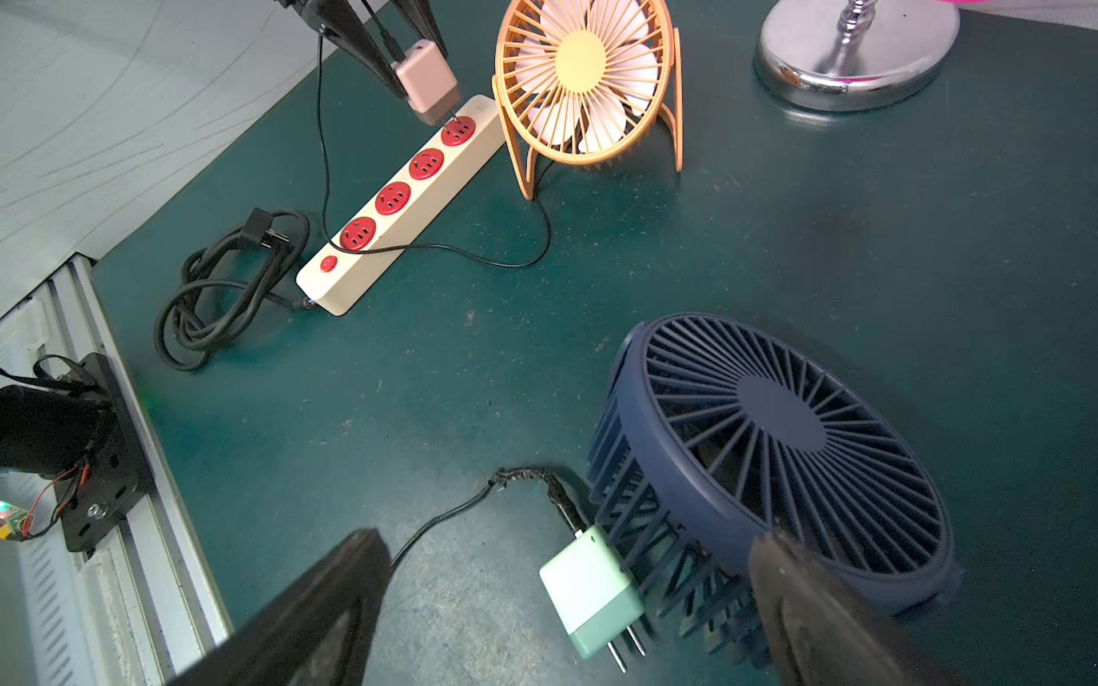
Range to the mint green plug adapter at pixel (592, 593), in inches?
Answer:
Approx. 8.0 in
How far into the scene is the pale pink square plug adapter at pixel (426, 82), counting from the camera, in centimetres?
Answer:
Approx. 30.6 cm
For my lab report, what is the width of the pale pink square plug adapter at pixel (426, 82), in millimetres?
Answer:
Approx. 40 mm
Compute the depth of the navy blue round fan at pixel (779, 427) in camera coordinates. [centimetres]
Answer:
Approx. 16.2 cm
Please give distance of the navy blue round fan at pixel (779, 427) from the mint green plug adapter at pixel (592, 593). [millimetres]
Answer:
Approx. 125 mm
